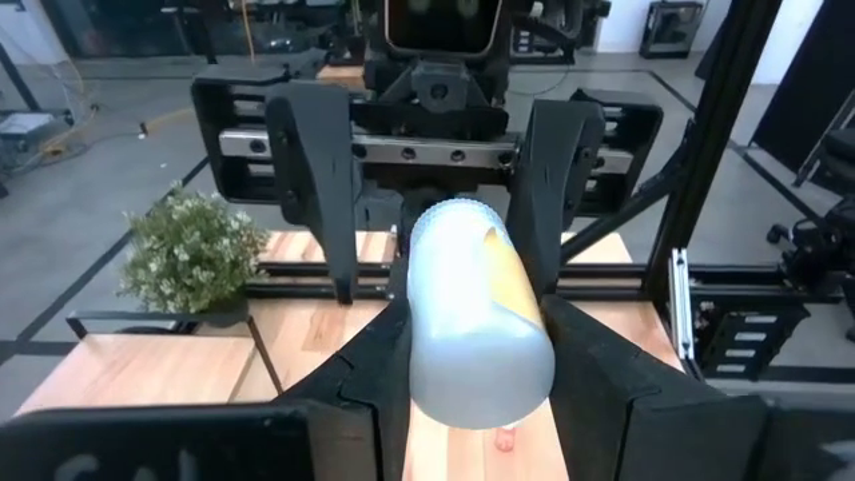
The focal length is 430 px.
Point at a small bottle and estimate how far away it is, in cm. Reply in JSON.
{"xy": [482, 358], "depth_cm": 8.5}
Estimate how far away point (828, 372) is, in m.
1.56
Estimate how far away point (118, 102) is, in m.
4.21
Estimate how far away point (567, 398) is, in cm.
8.5
